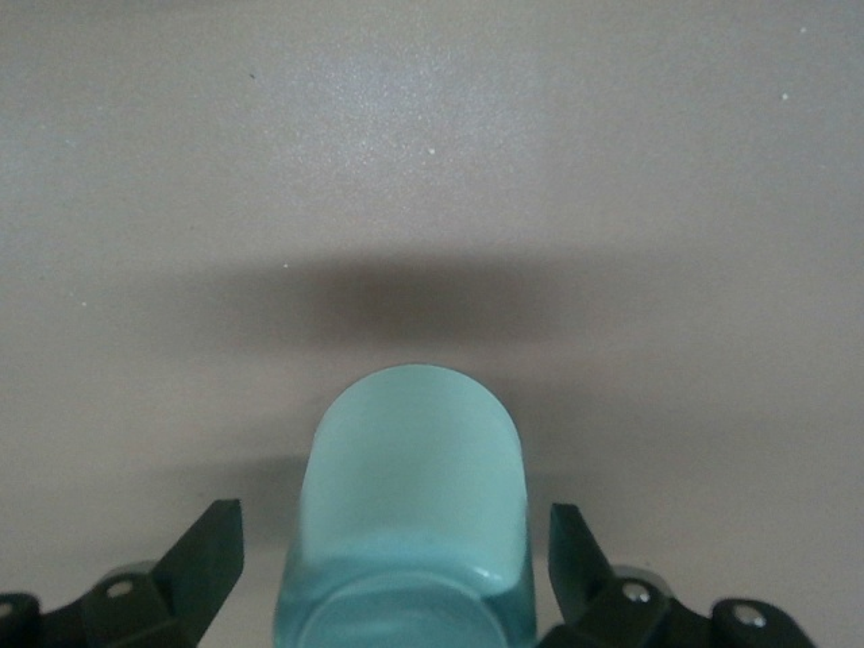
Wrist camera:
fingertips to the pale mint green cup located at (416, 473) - 0.050 m
